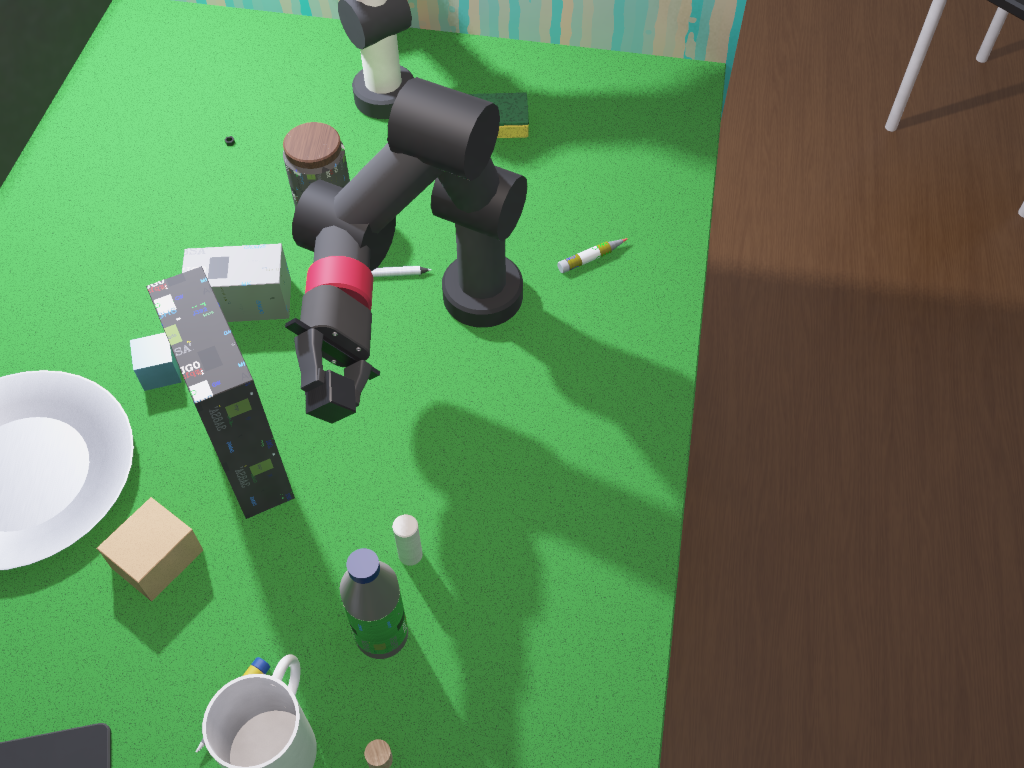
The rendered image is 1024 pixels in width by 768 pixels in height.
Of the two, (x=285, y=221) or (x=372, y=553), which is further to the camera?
(x=285, y=221)

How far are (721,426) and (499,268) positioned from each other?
0.98 metres

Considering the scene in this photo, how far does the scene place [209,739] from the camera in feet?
3.27

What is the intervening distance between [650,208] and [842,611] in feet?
2.95

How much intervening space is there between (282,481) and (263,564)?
0.307 feet

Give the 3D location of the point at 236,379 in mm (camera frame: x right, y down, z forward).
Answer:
(-265, -4, 1041)

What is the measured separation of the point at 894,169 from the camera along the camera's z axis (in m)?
2.58

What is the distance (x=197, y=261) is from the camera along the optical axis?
1.35 meters

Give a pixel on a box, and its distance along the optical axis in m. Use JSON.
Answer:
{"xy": [222, 390], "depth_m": 1.034}

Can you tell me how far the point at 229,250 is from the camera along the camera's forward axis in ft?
4.45

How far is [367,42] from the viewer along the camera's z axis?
1.47 metres

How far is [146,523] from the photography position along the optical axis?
1.17 m

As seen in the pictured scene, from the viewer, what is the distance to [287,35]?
66.82 inches

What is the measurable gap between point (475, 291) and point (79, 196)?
0.59 m

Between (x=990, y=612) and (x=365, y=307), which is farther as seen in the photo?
(x=990, y=612)

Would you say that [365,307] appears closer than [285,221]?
Yes

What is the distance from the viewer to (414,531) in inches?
44.86

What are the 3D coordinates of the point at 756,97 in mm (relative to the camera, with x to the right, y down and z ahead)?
(613, -719, 2718)
